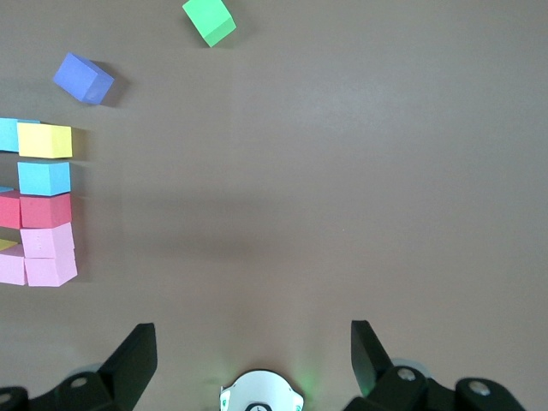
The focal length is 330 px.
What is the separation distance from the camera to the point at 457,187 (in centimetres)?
65.3

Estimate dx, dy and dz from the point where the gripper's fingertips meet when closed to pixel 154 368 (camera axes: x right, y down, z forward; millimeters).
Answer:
(-46, 16, -11)

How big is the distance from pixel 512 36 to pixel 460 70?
0.10 meters

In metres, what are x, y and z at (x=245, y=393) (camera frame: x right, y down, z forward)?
(-0.064, 0.391, 0.690)

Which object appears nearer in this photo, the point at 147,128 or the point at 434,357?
the point at 147,128

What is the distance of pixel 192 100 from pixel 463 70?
1.685 feet

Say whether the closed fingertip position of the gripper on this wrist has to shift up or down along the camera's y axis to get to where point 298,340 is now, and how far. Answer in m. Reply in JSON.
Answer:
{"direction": "down", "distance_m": 0.236}

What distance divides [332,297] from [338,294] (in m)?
0.01

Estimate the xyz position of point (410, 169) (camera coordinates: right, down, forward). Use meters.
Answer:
(0.265, -0.073, 0.650)

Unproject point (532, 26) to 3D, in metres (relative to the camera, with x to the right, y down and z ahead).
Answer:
(0.460, -0.325, 0.592)

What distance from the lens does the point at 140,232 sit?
2.281 feet

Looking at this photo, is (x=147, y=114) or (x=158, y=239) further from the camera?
(x=158, y=239)

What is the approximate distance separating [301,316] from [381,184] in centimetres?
32.8

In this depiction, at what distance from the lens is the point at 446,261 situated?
26.95 inches

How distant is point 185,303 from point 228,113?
415 mm

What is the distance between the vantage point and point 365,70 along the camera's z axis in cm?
61.7

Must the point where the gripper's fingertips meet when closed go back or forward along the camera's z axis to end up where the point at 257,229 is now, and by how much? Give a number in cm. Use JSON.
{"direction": "forward", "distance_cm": 52.0}

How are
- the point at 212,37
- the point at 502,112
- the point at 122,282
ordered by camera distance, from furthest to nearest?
the point at 122,282, the point at 502,112, the point at 212,37

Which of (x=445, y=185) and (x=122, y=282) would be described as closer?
(x=445, y=185)

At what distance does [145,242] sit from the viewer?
0.70m

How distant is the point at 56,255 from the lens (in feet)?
2.14

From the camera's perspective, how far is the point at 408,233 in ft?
2.22

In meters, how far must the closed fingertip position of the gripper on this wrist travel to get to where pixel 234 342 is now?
0.63

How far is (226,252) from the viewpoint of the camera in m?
0.70

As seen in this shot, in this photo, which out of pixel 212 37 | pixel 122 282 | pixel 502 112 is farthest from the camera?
pixel 122 282

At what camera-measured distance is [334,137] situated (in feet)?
2.11

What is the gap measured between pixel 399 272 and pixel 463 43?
45.6 cm
